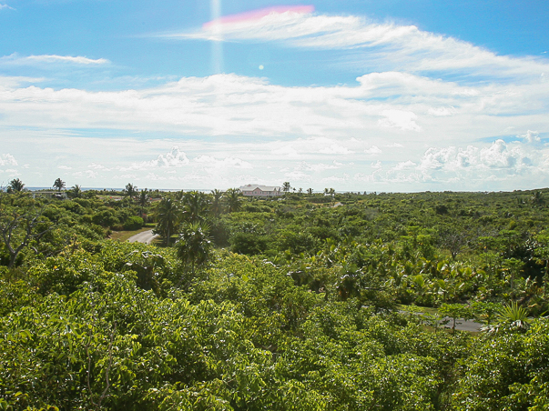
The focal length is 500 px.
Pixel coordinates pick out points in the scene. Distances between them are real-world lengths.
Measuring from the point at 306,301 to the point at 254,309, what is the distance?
4538 millimetres

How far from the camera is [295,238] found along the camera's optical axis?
1948 inches

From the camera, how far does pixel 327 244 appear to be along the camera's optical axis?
47.1 m

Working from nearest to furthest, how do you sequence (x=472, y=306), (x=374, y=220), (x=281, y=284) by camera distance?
1. (x=281, y=284)
2. (x=472, y=306)
3. (x=374, y=220)

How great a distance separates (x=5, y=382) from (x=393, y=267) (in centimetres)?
3521

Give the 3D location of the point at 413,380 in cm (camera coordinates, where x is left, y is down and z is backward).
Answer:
(-341, 426, -1220)

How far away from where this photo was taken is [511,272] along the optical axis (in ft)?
132

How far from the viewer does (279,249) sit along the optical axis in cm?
4623

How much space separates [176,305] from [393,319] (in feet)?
52.5

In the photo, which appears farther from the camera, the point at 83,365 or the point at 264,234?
the point at 264,234

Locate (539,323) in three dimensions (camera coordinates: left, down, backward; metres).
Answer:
(-6.27, 2.78, -11.73)

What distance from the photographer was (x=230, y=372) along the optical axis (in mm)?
9065

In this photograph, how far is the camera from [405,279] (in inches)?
1481

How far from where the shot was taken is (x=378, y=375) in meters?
11.8

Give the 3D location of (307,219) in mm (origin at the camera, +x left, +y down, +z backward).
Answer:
(-4470, 1858, -66751)

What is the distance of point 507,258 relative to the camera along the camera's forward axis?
145 ft

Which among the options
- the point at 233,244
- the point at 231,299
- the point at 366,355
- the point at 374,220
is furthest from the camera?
the point at 374,220

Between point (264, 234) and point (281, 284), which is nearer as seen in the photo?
point (281, 284)

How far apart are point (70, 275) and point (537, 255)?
135ft

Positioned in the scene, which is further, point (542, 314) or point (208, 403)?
point (542, 314)

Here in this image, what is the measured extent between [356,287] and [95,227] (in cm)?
3534

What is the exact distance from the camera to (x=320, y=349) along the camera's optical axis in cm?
1439

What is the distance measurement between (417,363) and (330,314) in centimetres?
630
